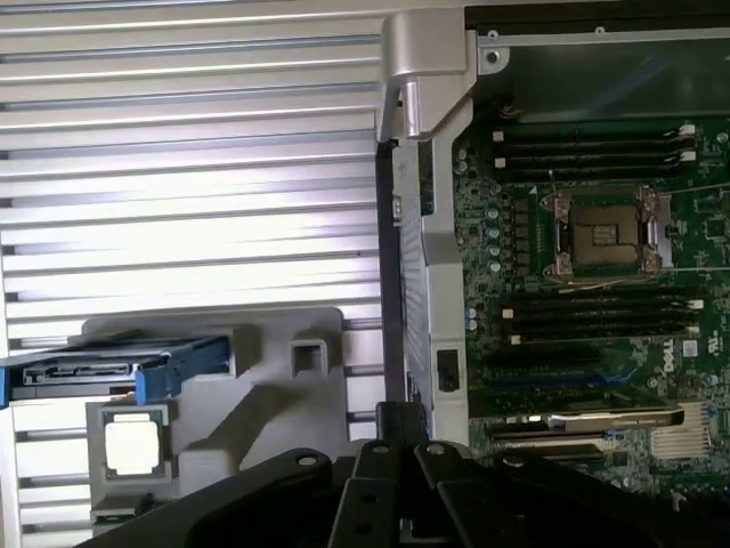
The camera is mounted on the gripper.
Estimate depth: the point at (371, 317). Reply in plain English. The distance between the lens and the point at (371, 317) is 37.5 centimetres.
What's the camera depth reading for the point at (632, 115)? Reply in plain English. The camera is separated from the point at (632, 115) by 35.2 centimetres.
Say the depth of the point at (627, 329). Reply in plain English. The camera sees the point at (627, 329) at a depth of 35.6 centimetres.
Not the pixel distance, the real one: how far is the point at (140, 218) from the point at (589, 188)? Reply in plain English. A string stretched from the point at (140, 218) to the point at (589, 188) would measure 36.9 centimetres.
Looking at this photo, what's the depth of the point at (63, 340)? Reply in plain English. The point at (63, 340) has a depth from the camera of 37.7 centimetres.
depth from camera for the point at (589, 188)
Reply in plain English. The point at (589, 188) sits 35.9 centimetres from the camera.
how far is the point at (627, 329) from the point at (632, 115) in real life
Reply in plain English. Straight-line distance, the point at (632, 115) to the point at (627, 329): 17.0 centimetres.
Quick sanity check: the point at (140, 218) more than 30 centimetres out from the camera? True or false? True
